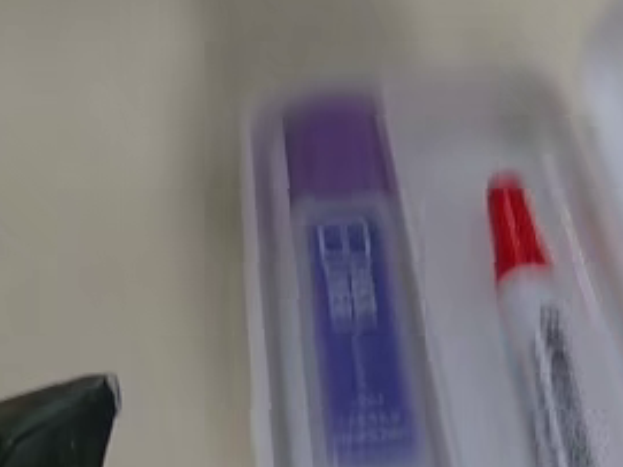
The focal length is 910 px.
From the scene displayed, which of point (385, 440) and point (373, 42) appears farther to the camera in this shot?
point (373, 42)

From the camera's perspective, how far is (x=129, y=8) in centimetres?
28.7

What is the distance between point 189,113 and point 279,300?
69mm

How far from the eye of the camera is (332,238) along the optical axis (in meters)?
0.21

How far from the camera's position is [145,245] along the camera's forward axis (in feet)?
0.77

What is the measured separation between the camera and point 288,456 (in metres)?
0.20

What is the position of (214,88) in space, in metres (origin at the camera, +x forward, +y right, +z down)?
(0.267, -0.028, -0.041)

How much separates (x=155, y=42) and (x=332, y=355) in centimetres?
12.7

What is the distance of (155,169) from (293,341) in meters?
0.07

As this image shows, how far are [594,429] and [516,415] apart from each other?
0.02 meters

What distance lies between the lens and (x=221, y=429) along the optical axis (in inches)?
8.09

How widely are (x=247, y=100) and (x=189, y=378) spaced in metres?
0.09

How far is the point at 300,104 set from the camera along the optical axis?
249 mm

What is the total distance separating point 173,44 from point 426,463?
0.503 feet

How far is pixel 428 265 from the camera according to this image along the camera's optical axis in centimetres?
22.7

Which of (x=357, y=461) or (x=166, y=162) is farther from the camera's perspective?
(x=166, y=162)

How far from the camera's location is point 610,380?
0.666 ft

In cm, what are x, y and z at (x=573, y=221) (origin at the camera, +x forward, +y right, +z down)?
(23.1, 6.7, -0.3)

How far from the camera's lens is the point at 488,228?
0.761ft

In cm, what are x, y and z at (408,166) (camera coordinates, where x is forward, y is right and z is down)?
(24.6, 2.6, -1.8)

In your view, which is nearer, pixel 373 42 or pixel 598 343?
pixel 598 343
